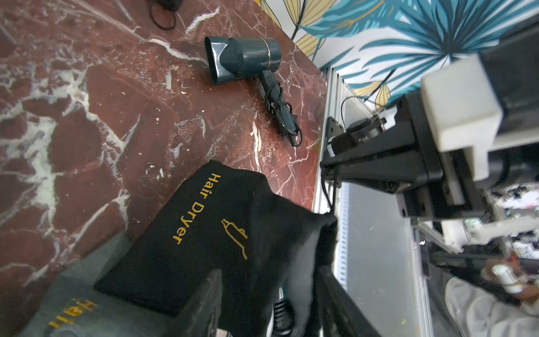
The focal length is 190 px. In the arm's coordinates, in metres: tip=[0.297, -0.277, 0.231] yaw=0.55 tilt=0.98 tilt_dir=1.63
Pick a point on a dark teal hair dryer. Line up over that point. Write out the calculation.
Dark teal hair dryer: pixel (241, 61)
Spot straight below the gripper: (194, 257)
Error right in the image: about 0.047 m
Error up in the image: about 0.304 m
Image right, in the arm's axes = (cos(yaw), sin(yaw)) = (cos(0.55), sin(0.55)) = (0.853, 0.523)
Image up, in the arm's axes = (-sin(yaw), cos(yaw)) = (-0.523, 0.853)
Move = error right * image right + error up * image up = 0.047 * (0.853, 0.523) + 0.304 * (-0.523, 0.853) = (-0.119, 0.284) m
Goal = tip + move = (0.297, -0.277) + (-0.119, 0.284) = (0.178, 0.007) m
Length of the move = sqrt((-0.119)^2 + 0.284^2) = 0.308 m
Already lined up (within 0.02 m)? 0.308 >= 0.02, so no
